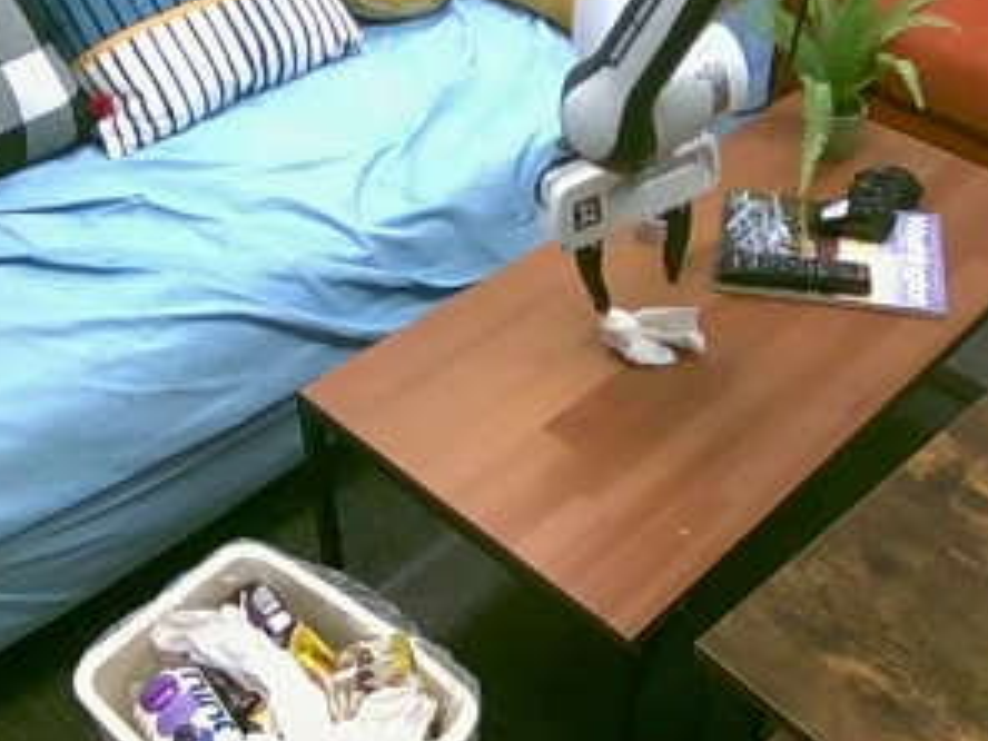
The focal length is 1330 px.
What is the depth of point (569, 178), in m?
1.247
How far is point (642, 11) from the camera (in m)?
1.016
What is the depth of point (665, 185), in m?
1.304
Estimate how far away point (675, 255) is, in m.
1.362
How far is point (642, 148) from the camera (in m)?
1.087
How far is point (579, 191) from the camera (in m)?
1.246
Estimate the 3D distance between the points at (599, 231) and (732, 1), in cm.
35.4
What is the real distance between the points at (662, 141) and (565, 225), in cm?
18.2
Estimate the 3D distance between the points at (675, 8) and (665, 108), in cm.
12.0
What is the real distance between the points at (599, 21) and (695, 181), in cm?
22.8
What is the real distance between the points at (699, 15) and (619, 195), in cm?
32.3
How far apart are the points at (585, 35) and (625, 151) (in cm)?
15.0
